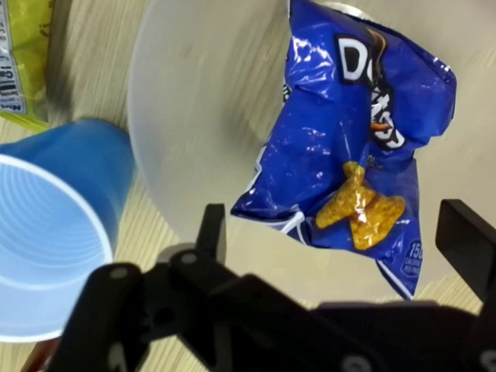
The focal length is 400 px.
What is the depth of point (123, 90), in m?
0.261
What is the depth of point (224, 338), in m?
0.098
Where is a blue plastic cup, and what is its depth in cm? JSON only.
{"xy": [17, 203], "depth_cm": 23.5}
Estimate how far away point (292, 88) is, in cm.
18.3
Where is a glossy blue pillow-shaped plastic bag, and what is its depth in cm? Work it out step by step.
Position in the image: (370, 88)
Edges: (324, 247), (380, 25)
Apparent size = sqrt((380 - 324)^2 + (247 - 25)^2) = 229 px
Physical size ≈ 11.0 cm
Distance = focal length * physical size / apparent size = 400 * 11.0 / 229 = 19.2 cm
